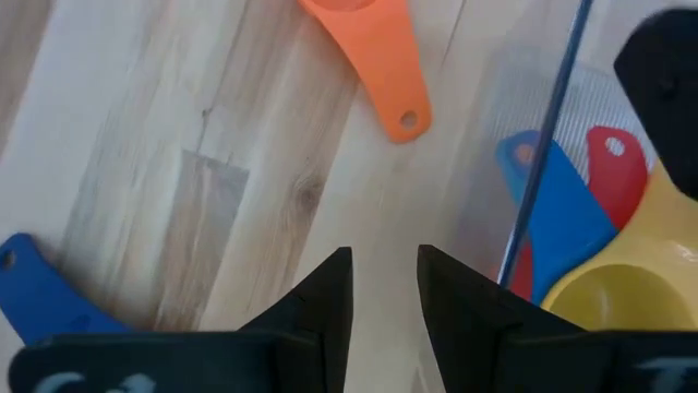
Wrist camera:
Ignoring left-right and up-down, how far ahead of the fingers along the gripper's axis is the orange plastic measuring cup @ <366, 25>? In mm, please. 106 mm.
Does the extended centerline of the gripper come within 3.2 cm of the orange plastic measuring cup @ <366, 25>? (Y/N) N.
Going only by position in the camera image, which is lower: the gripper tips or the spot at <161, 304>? The spot at <161, 304>.
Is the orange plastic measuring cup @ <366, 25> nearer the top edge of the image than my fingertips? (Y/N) Y.
